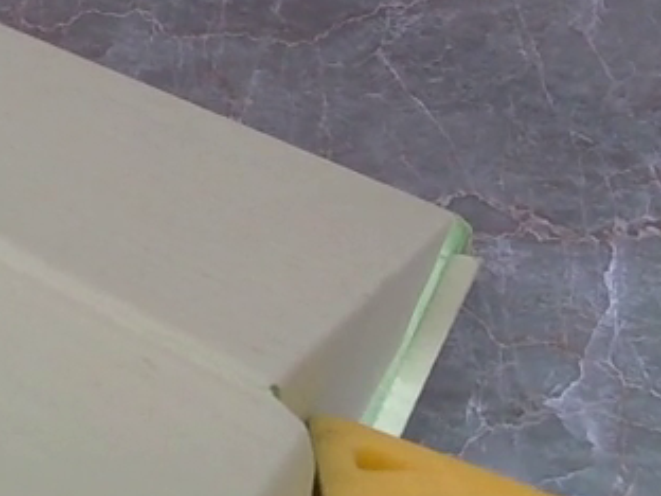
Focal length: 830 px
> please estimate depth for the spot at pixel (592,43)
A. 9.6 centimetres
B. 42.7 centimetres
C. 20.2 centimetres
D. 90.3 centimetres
C.
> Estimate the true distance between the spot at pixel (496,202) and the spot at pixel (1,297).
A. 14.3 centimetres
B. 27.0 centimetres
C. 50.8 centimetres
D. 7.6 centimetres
A.
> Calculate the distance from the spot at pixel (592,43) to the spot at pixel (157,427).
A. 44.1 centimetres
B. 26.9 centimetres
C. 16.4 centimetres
C.
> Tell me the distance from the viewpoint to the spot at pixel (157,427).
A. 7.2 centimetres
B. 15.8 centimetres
A.
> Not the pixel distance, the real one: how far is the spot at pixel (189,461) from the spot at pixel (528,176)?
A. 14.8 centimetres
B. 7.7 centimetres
A.
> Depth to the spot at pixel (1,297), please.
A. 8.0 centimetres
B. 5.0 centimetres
A.
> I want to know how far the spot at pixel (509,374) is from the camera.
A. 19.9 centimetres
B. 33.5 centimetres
A.
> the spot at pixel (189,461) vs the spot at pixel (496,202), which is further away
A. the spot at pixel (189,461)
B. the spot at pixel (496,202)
B.
